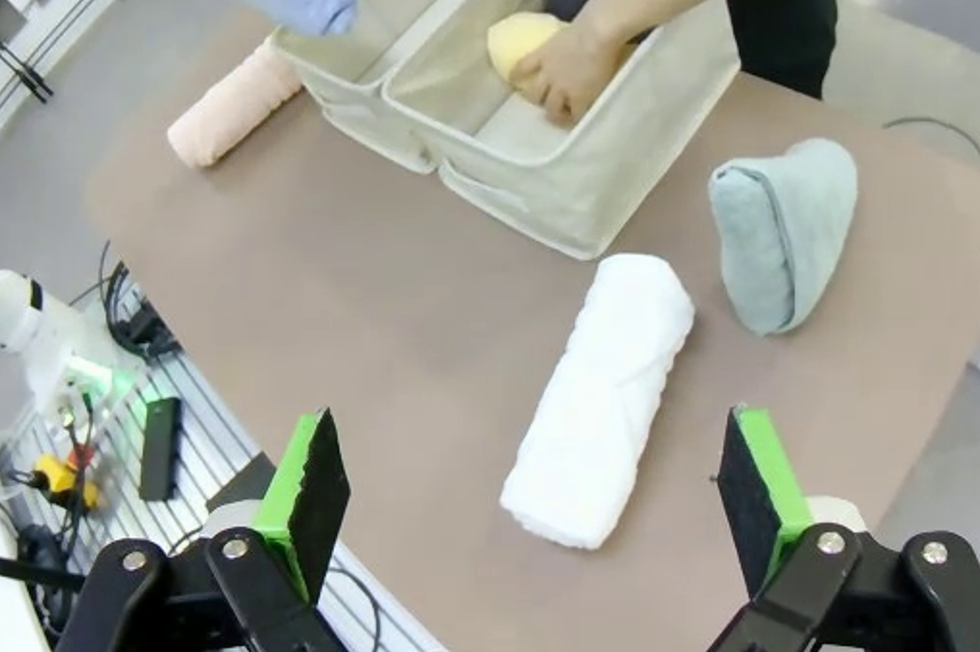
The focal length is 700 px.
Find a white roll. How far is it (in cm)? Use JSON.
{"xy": [570, 483], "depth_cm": 46.3}
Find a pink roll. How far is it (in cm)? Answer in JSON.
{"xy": [249, 95], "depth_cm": 87.1}
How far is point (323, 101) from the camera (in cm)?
76.6
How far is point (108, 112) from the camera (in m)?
2.90
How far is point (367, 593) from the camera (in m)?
0.68
